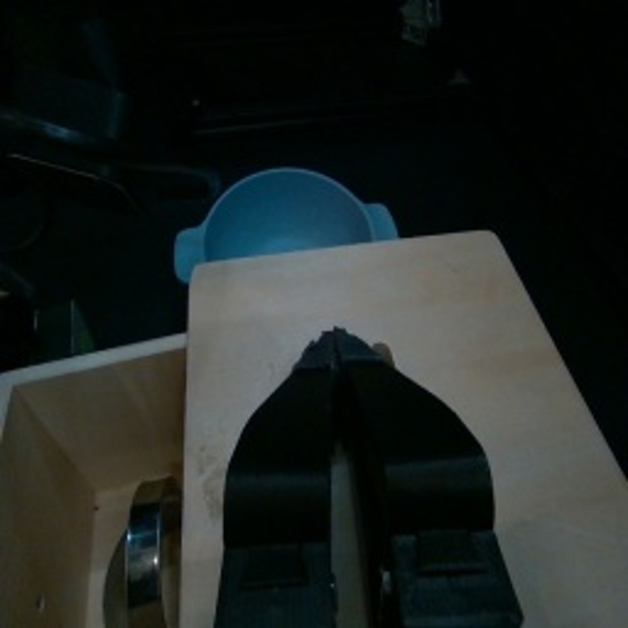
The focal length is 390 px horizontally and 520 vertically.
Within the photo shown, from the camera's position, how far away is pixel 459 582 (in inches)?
2.60

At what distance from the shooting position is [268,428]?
0.281ft

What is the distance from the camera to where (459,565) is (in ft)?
0.22

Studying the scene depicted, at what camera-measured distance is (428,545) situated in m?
0.07

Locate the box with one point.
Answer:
[479, 320]

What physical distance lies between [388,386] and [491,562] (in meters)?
0.04

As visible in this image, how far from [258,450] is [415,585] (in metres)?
0.03

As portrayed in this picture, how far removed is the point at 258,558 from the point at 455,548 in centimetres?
3.6

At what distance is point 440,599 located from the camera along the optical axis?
0.211 ft

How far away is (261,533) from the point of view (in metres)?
0.07

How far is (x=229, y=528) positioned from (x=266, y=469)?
0.033 ft

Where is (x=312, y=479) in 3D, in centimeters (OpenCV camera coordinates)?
(0.0, 2.3, 7.2)

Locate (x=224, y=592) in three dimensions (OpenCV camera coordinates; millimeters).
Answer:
(-15, 36, 66)

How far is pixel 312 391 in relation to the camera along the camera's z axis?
10.2cm

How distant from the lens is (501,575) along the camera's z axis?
0.07 m

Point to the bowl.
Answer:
(285, 217)
